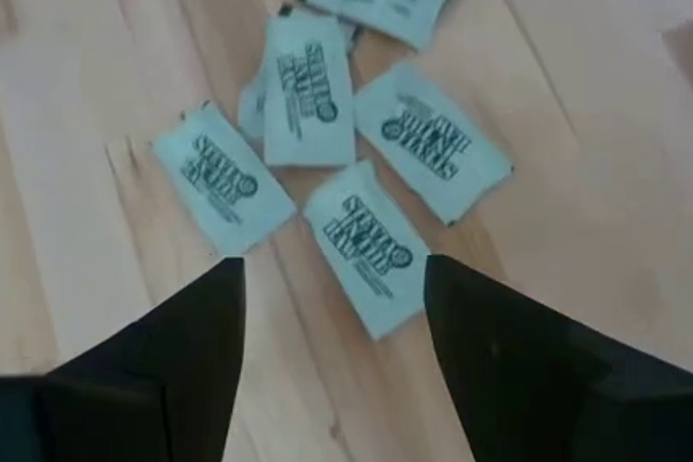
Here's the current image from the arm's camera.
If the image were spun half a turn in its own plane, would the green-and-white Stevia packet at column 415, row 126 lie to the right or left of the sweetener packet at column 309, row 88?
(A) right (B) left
B
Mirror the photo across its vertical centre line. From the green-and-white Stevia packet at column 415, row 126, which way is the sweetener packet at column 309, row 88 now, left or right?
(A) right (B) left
A
